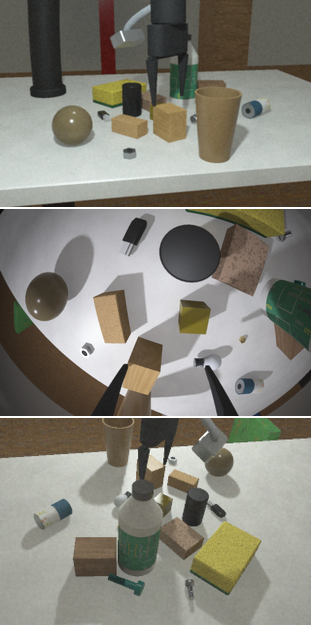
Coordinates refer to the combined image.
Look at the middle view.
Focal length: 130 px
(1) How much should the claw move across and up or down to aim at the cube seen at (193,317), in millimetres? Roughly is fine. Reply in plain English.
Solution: In the wrist camera view, aligning the jaws with the cube seen at (193,317) takes a move of 28 mm to the right and 47 mm up.
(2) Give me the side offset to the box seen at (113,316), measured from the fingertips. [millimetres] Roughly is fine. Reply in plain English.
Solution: Laterally, the box seen at (113,316) lies away from the gripper tips by 60 mm to the left.
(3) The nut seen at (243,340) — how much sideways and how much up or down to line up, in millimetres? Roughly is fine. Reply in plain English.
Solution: In the plane perpendicular to the gripper's axis, the tool must move to align with the nut seen at (243,340) by 119 mm to the right and 1 mm up.
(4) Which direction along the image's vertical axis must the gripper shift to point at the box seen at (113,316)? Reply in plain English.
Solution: In this camera frame, the fingers aim at the box seen at (113,316) once they move up.
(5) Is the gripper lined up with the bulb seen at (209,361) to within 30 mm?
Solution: no
